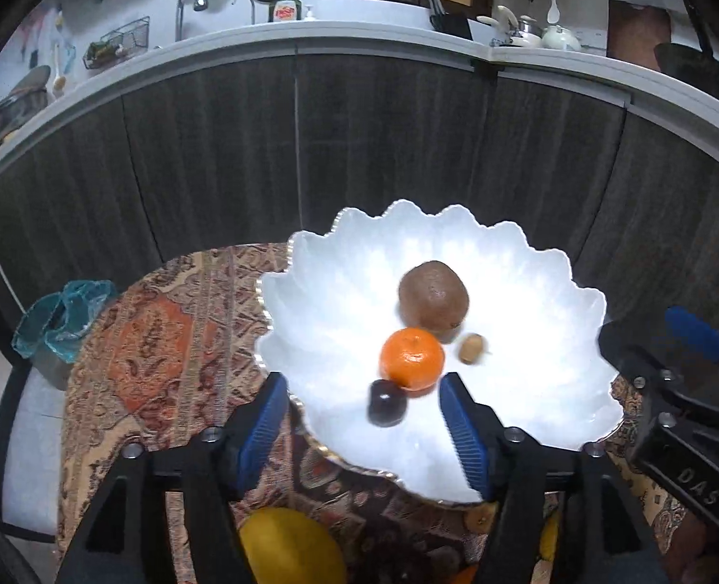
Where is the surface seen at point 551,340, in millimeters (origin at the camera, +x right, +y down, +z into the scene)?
(173, 42, 222)

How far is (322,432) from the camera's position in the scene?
5.13 inches

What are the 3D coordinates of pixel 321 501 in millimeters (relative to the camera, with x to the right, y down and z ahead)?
(-24, 128, 146)

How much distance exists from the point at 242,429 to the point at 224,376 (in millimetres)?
152

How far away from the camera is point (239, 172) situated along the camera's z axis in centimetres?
57.8

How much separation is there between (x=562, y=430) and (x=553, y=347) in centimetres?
8.5

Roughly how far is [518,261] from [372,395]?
0.676ft

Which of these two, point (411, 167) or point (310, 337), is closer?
point (310, 337)

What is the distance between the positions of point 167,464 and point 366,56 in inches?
26.48

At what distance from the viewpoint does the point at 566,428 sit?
151 millimetres

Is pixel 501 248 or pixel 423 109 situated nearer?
pixel 501 248

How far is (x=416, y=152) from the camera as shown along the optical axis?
63.0 cm

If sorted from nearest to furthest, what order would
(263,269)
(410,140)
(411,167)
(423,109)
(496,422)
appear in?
(496,422) < (263,269) < (423,109) < (410,140) < (411,167)

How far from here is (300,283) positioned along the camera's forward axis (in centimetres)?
23.0

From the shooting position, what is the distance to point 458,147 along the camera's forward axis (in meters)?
0.635

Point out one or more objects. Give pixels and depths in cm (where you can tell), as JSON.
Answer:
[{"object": "orange mandarin", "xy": [412, 358], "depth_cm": 18.8}, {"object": "small tan fruit", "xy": [472, 349], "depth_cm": 21.3}, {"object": "yellow lemon", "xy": [290, 551]}, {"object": "brown round fruit", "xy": [434, 300], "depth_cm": 21.9}, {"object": "patterned tablecloth", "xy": [175, 350], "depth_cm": 22.1}, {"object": "teal bag", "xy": [60, 321]}]

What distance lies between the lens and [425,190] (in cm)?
70.1

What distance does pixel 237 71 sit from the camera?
1.406 feet
